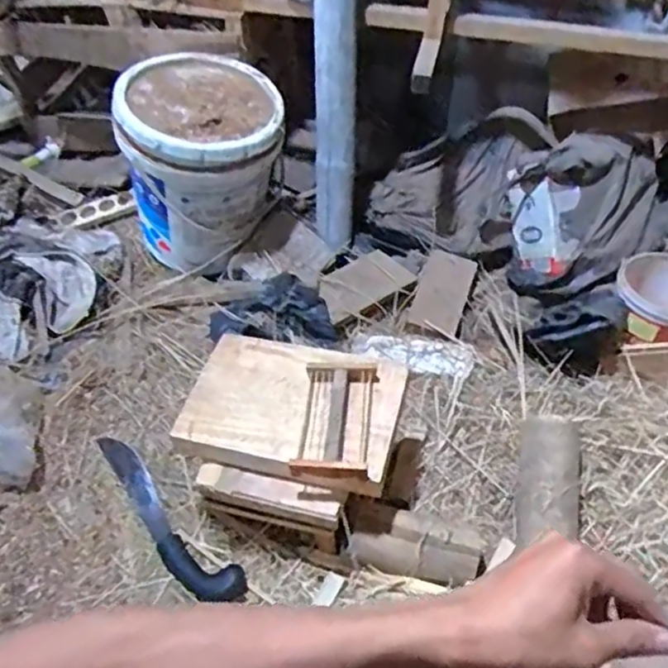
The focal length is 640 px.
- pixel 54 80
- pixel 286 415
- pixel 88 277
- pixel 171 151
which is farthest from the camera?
pixel 54 80

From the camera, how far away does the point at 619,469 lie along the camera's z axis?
0.949m

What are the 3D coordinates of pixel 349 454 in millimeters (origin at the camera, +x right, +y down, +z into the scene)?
(19, 152, 810)

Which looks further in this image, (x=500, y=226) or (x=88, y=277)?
(x=500, y=226)

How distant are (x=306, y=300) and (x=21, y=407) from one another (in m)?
0.507

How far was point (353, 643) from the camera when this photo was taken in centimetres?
33.7

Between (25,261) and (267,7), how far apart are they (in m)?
0.647

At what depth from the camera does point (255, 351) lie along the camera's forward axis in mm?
920

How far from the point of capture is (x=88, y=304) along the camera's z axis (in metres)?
1.156

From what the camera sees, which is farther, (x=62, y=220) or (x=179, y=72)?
(x=62, y=220)

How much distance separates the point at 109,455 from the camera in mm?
1009

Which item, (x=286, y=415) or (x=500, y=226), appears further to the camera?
(x=500, y=226)

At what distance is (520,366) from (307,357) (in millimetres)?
404

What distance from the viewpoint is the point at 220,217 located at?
1.198m

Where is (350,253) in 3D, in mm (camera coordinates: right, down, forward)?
(34, -169, 1351)

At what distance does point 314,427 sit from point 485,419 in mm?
332

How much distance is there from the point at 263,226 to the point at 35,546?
0.710 meters

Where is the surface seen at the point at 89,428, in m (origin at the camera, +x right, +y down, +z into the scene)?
(-0.394, 0.153, 1.038)

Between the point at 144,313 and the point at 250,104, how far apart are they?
428 mm

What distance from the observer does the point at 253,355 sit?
918 mm

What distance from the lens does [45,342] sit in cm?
110.9

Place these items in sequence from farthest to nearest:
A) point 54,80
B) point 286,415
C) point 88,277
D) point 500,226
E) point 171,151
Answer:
point 54,80 > point 500,226 > point 88,277 > point 171,151 > point 286,415

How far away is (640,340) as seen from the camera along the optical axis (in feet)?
3.518
